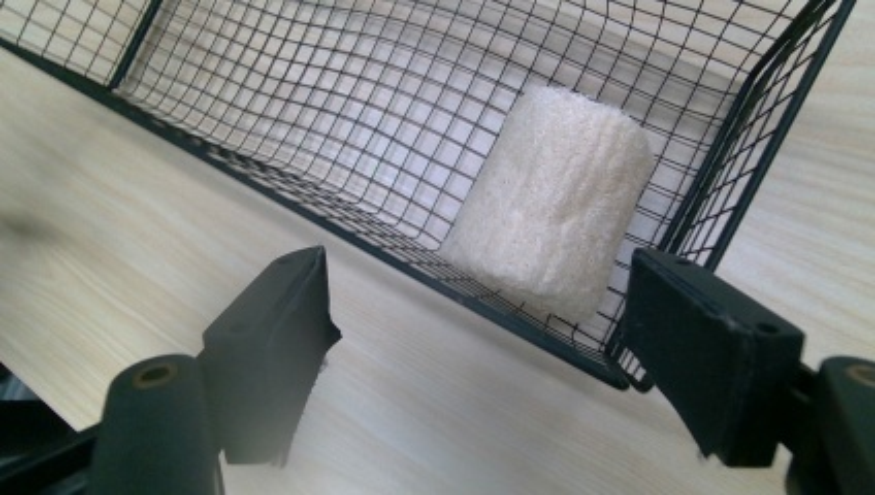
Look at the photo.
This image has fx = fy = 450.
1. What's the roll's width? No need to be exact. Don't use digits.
Six centimetres.
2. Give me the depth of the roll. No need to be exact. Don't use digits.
Sixteen centimetres.
